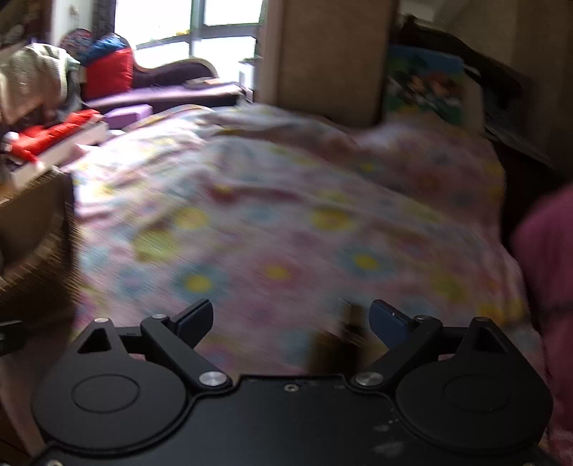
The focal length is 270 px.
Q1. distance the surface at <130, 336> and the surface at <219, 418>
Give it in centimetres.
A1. 5.1 centimetres

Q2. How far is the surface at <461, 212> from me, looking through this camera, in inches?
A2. 17.1 inches

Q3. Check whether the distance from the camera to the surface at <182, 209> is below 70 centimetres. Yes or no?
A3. yes

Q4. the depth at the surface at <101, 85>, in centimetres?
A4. 133.6 centimetres

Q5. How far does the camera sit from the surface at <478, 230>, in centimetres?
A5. 40.3 centimetres

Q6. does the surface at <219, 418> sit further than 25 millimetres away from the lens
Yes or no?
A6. yes

